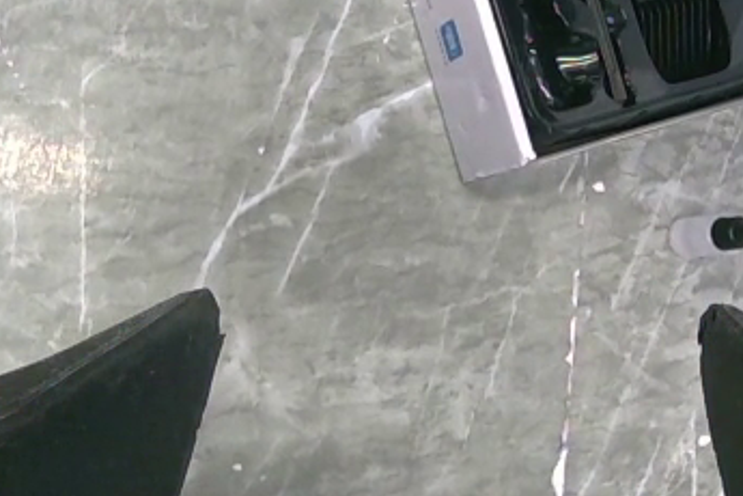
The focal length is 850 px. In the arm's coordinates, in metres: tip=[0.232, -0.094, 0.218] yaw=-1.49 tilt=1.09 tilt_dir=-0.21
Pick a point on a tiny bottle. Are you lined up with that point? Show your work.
Tiny bottle: at (701, 233)
Going straight down, the gripper lands at: (225, 323)
Gap right in the image ≈ 0.231 m
Gap up in the image ≈ 0.049 m
Image right, in the arm's axes = (cos(yaw), sin(yaw)) = (cos(-1.49), sin(-1.49)) = (0.081, -0.997)
Image up, in the arm's axes = (-sin(yaw), cos(yaw)) = (0.997, 0.081)
Move = gap right × image right + gap up × image up = 0.231 × (0.081, -0.997) + 0.049 × (0.997, 0.081) = (0.068, -0.226) m
Target = tip + move = (0.232, -0.094) + (0.068, -0.226) = (0.300, -0.320) m
Distance to move = √(0.068² + (-0.226)²) = 0.236 m
Lined up (within 0.02 m)? 0.236 ≥ 0.02, so no
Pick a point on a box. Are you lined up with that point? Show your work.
Box: at (701, 11)
Going straight down, the gripper lands at: (225, 323)
Gap right in the image ≈ 0.197 m
Gap up in the image ≈ 0.147 m
Image right, in the arm's axes = (cos(yaw), sin(yaw)) = (cos(-1.49), sin(-1.49)) = (0.081, -0.997)
Image up, in the arm's axes = (-sin(yaw), cos(yaw)) = (0.997, 0.081)
Move = gap right × image right + gap up × image up = 0.197 × (0.081, -0.997) + 0.147 × (0.997, 0.081) = (0.163, -0.185) m
Target = tip + move = (0.232, -0.094) + (0.163, -0.185) = (0.395, -0.279) m
Distance to move = √(0.163² + (-0.185)²) = 0.247 m
Lined up (within 0.02 m)? 0.247 ≥ 0.02, so no
